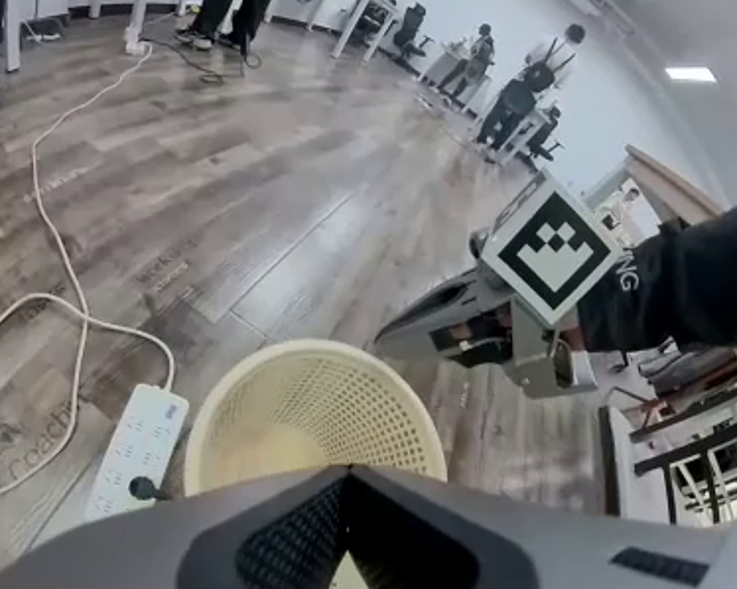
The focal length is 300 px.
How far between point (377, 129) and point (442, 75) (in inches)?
149.16

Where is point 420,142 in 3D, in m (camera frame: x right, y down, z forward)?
(0.376, -1.075, 2.000)

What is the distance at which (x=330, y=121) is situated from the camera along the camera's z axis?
141.9 centimetres

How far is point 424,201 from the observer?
1390 millimetres

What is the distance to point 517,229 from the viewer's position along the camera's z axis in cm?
16.8

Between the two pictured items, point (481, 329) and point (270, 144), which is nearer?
point (481, 329)

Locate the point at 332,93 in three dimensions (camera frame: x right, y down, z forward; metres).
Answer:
(-0.215, -1.303, 1.734)

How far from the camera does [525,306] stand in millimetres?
185

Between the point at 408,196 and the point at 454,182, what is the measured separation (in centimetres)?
69.6

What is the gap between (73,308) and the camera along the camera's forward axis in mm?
384

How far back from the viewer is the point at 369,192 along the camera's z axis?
1159 millimetres

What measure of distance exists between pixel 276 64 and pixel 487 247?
218.6cm

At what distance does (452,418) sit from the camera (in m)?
0.699

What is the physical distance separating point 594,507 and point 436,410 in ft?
2.837

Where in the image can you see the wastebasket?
(308,406)

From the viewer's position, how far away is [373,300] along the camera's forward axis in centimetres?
80.3

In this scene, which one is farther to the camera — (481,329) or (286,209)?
(286,209)

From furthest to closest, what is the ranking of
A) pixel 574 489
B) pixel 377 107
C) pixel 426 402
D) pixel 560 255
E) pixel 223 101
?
pixel 377 107
pixel 223 101
pixel 574 489
pixel 426 402
pixel 560 255
